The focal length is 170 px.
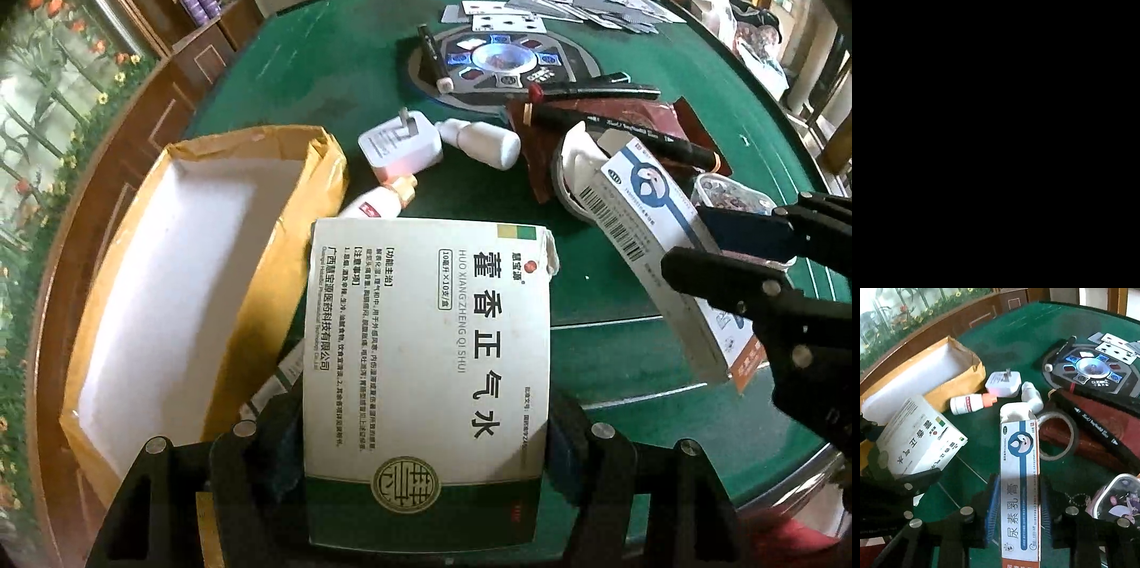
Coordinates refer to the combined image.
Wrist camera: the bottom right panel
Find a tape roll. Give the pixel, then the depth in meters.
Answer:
[1056,439], 0.188 meters

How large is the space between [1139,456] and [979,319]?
139.0 centimetres

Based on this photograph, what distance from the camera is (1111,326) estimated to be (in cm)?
36.3

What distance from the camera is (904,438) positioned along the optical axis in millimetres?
146

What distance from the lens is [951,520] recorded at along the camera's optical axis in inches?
2.81

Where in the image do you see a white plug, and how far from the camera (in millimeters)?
[1003,380], 256 millimeters

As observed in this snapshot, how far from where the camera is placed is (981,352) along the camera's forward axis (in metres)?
0.388

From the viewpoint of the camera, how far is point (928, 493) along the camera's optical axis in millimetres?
206

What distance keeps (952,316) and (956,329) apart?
10.9 centimetres

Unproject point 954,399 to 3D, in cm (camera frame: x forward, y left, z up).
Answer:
(25.2, 7.0, 4.3)

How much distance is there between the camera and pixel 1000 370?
320 mm

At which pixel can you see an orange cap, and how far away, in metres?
[988, 400], 0.254 metres

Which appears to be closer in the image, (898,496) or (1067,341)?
(898,496)

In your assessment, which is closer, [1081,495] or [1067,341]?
[1081,495]

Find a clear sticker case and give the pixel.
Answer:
[1135, 507]

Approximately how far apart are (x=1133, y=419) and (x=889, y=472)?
0.890 feet

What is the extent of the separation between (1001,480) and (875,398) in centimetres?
44.5

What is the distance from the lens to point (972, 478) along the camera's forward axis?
203 mm

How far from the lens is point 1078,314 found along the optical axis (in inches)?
17.58

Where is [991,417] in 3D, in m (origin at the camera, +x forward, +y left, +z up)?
(0.253, 0.012, 0.016)

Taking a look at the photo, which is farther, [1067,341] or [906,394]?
[906,394]
